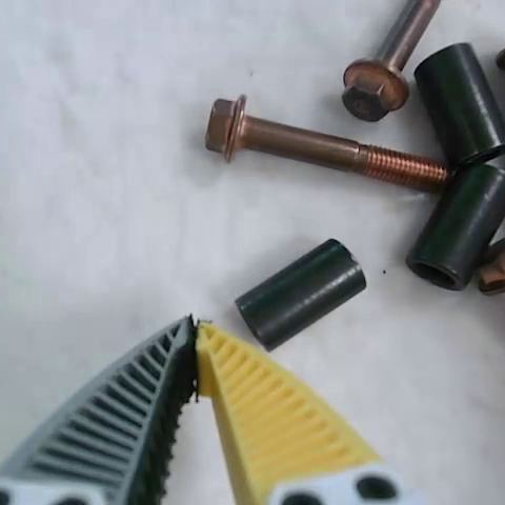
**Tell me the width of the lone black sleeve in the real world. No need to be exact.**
18 millimetres

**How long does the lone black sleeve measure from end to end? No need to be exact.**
37 millimetres

